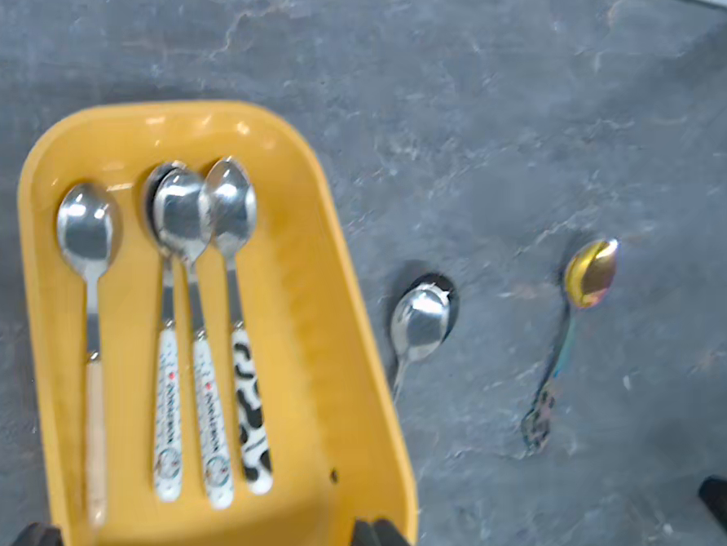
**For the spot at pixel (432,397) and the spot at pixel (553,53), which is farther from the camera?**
spot at pixel (553,53)

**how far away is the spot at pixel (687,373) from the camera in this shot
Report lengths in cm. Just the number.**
51.2

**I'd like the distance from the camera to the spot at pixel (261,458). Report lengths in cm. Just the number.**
30.0

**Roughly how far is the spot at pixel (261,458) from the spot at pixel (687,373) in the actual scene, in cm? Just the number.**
36.1

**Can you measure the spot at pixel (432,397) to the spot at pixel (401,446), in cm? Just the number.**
10.3

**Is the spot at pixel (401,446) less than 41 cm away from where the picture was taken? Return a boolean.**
True

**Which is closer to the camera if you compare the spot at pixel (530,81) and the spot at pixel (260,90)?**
spot at pixel (260,90)

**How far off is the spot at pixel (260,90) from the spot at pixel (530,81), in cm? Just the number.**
26.4

